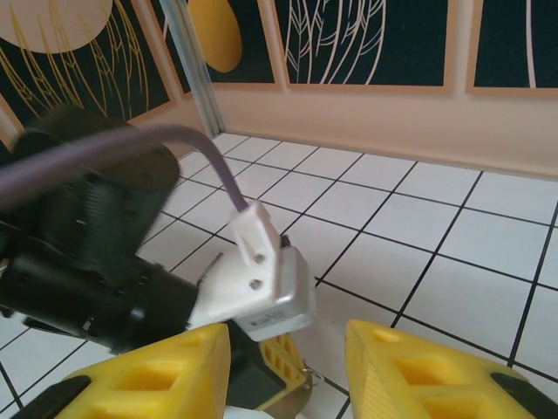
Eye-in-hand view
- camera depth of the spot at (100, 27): 69.0 centimetres
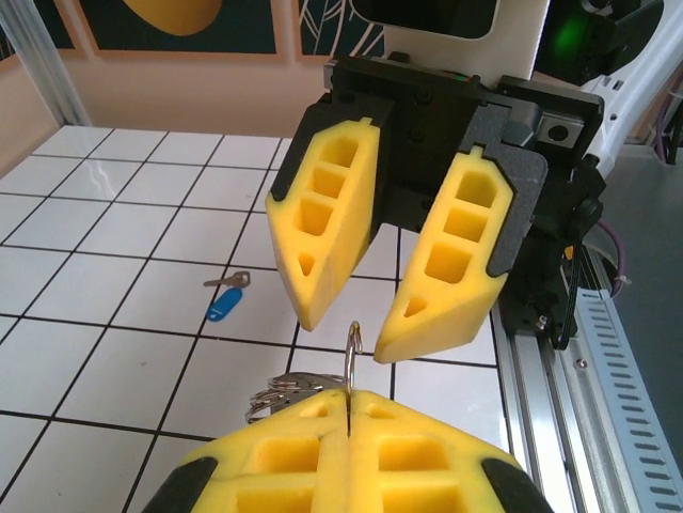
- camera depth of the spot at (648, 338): 42.4 centimetres
